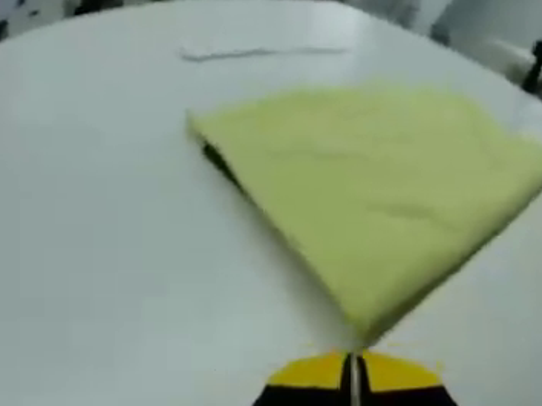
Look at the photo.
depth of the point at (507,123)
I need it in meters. 0.373 metres
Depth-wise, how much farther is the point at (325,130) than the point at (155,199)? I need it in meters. 0.069 metres
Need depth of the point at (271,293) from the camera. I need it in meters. 0.153 metres
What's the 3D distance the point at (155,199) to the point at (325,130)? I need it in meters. 0.146 metres
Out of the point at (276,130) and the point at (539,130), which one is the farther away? The point at (539,130)
